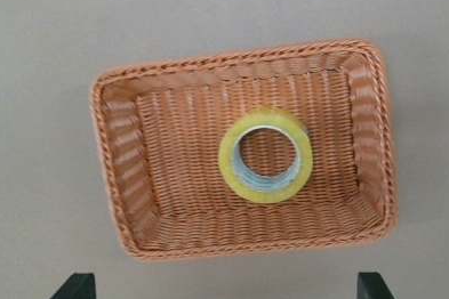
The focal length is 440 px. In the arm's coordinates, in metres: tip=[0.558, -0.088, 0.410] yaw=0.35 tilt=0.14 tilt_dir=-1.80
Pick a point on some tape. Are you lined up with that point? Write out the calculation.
Tape: at (261, 190)
Spot straight below the gripper: (272, 99)
Offset right in the image ≈ -0.014 m
Offset up in the image ≈ -0.108 m
Image right, in the arm's axes = (cos(yaw), sin(yaw)) = (cos(0.35), sin(0.35)) = (0.939, 0.343)
Image up, in the arm's axes = (-sin(yaw), cos(yaw)) = (-0.343, 0.939)
Move = offset right · image right + offset up · image up = -0.014 · (0.939, 0.343) + (-0.108) · (-0.343, 0.939) = (0.024, -0.106) m
New position = tip + move = (0.558, -0.088) + (0.024, -0.106) = (0.582, -0.194) m
Distance to move = √(0.024² + (-0.106)²) = 0.109 m
Lined up (within 0.02 m)? 0.109 ≥ 0.02, so no
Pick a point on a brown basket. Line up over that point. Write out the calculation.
Brown basket: at (165, 113)
Spot straight below the gripper: (272, 99)
Offset right in the image ≈ -0.140 m
Offset up in the image ≈ -0.017 m
Image right, in the arm's axes = (cos(yaw), sin(yaw)) = (cos(0.35), sin(0.35)) = (0.939, 0.343)
Image up, in the arm's axes = (-sin(yaw), cos(yaw)) = (-0.343, 0.939)
Move = offset right · image right + offset up · image up = -0.140 · (0.939, 0.343) + (-0.017) · (-0.343, 0.939) = (-0.126, -0.064) m
New position = tip + move = (0.558, -0.088) + (-0.126, -0.064) = (0.432, -0.152) m
Distance to move = √((-0.126)² + (-0.064)²) = 0.141 m
Already lined up (within 0.02 m)? 0.141 ≥ 0.02, so no
